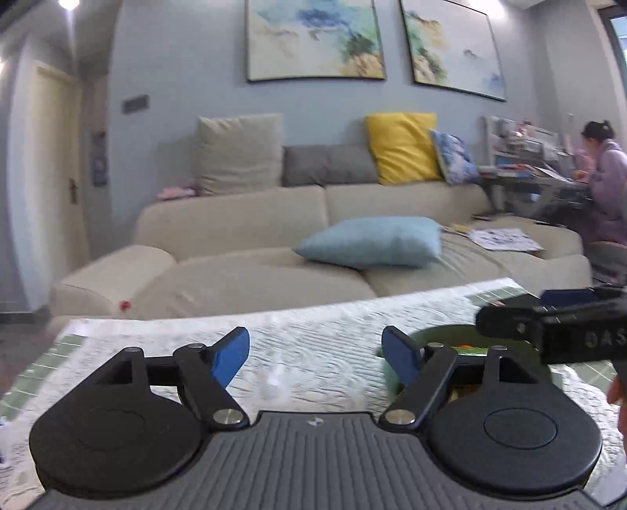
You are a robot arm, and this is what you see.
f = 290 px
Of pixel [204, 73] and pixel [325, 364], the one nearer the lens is pixel [325, 364].
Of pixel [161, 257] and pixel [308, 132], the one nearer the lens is pixel [161, 257].
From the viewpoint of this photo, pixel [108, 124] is 1.3 m away.
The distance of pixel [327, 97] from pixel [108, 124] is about 1.3 m.
